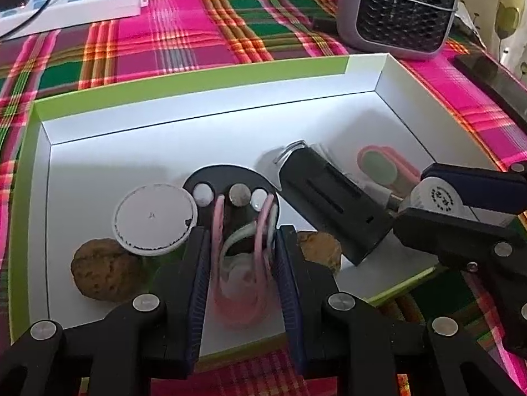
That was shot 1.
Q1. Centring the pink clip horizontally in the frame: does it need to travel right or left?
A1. left

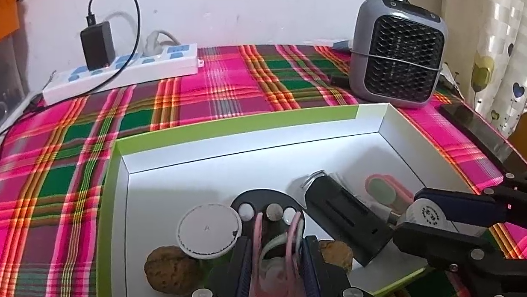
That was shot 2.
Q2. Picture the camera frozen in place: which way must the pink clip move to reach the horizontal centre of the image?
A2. left

